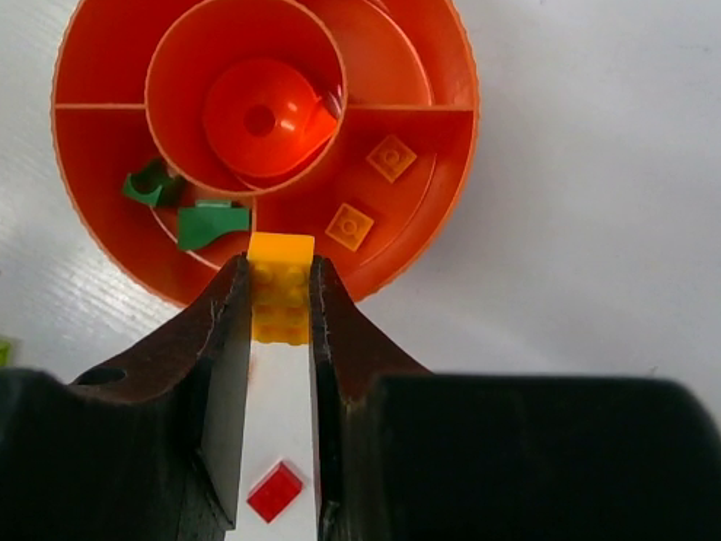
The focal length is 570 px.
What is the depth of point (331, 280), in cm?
12.4
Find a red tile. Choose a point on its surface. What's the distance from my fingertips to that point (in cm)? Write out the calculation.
Where the fingertips would meet: at (280, 270), depth ≈ 14.9 cm
Red tile: at (277, 489), depth ≈ 28.1 cm
Ahead = object depth - fingertip depth = 28.1 - 14.9 = 13.2 cm
Right of the fingertips ≈ -0.6 cm
Down from the fingertips ≈ 12.4 cm
Distance = sqrt(ahead^2 + right^2 + down^2) = sqrt(13.2^2 + (-0.6)^2 + 12.4^2) = 18.1 cm
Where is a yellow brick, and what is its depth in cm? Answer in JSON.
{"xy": [283, 285], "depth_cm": 14.4}
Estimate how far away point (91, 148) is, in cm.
21.8
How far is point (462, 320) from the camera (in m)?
0.281
